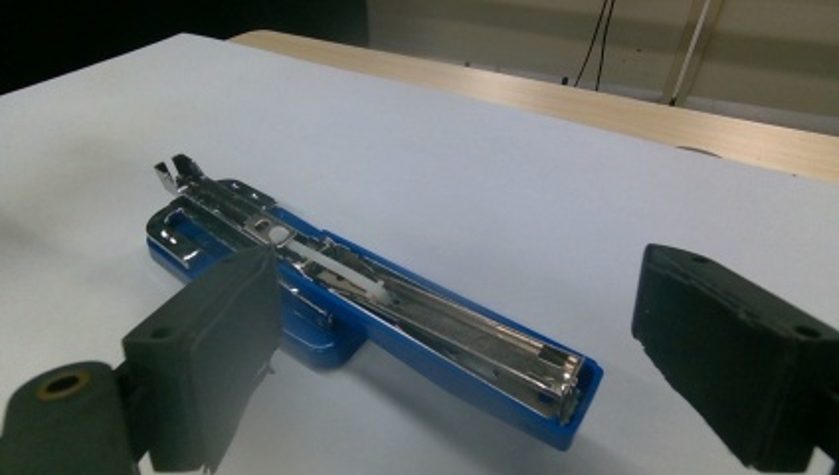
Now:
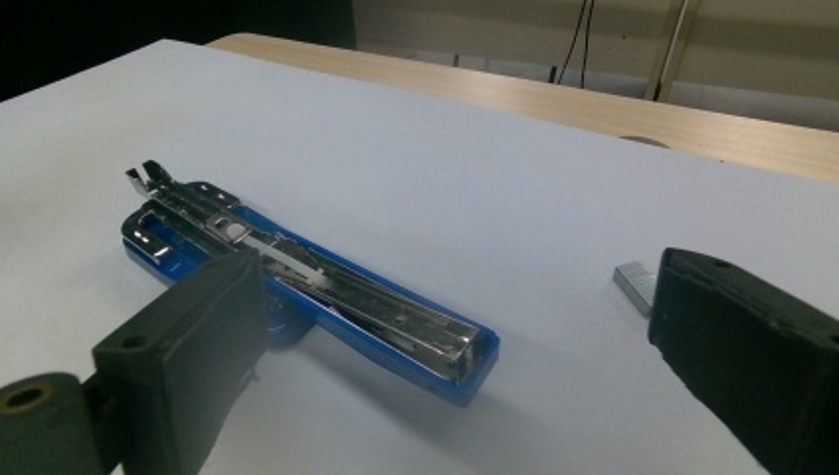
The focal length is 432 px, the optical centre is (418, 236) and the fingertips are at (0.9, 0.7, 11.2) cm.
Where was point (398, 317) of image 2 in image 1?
[480, 340]
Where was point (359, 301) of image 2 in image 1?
[429, 320]
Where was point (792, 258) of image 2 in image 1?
out of view
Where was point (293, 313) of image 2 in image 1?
[344, 328]
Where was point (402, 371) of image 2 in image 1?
[485, 403]
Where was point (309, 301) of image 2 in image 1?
[371, 317]
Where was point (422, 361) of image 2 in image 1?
[512, 393]
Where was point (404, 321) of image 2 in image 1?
[488, 345]
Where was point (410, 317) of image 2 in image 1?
[494, 341]
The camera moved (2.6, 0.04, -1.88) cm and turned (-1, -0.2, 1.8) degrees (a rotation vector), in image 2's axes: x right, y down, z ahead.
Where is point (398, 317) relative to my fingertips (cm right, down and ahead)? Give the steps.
In image 1: (480, 340)
Lens distortion: small
With the camera's turn undone = (480, 340) rotated by (1, 0.2, -1.8) degrees = (484, 330)
Disparity in x = 484 - 398 = 86 px
Pixels from centre = 484 - 418 = 66 px
Depth = (focal length · move right - pixels from centre · move ahead) / disparity = (432 · 2.6 - 66 · (-1.88)) / 86 = (1123.2 - (-124.08)) / 86 = 1247.28 / 86 = 14.5 cm
Right of the camera = (x - centre x) · depth / focal length = (398 - 418) · 14.5 / 432 = -0.7 cm
Down from the camera = (y - centre y) · depth / focal length = (317 - 236) · 14.5 / 432 = 2.7 cm
From the fingertips = (right, down, depth) - fingertips = (-0.7, 2.7, 14.5) - (0.9, 0.7, 11.2) = (-1.6, 2.0, 3.3) cm
Between the fingers? no
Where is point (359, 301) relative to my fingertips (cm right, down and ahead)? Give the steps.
In image 1: (429, 320)
Lens distortion: small
With the camera's turn undone = (429, 320) rotated by (1, 0.2, -1.8) degrees = (433, 312)
Disparity in x = 433 - 359 = 74 px
Pixels from centre = 433 - 418 = 15 px
Depth = (focal length · move right - pixels from centre · move ahead) / disparity = (432 · 2.6 - 15 · (-1.88)) / 74 = (1123.2 - (-28.2)) / 74 = 1151.4 / 74 = 15.6 cm
Right of the camera = (x - centre x) · depth / focal length = (359 - 418) · 15.6 / 432 = -2.1 cm
Down from the camera = (y - centre y) · depth / focal length = (301 - 236) · 15.6 / 432 = 2.3 cm
From the fingertips = (right, down, depth) - fingertips = (-2.1, 2.3, 15.6) - (0.9, 0.7, 11.2) = (-3.0, 1.6, 4.4) cm
Between the fingers? no
